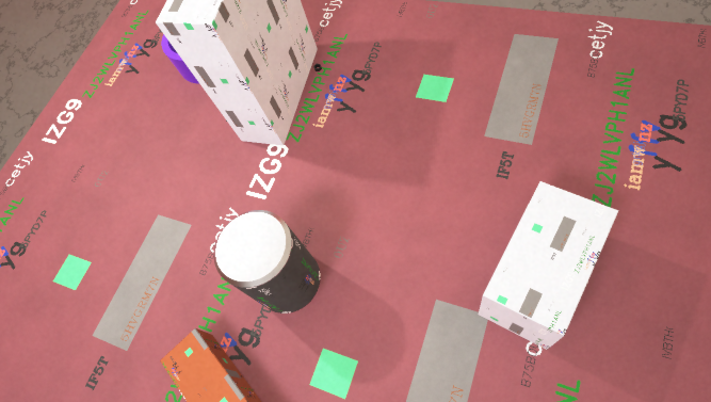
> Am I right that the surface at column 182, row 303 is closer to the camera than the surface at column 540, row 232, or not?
no
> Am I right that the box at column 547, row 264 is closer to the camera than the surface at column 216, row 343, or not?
yes
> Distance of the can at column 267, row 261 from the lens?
Its depth is about 15.5 in.
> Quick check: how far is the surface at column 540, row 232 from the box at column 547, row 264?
My estimate is 1.1 in.
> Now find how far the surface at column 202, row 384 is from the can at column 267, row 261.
Best guess: 5.7 in.
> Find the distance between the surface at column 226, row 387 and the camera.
16.6 in, roughly.
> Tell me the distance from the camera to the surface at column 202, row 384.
About 16.9 in.
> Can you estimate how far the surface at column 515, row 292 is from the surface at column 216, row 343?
About 12.0 in.
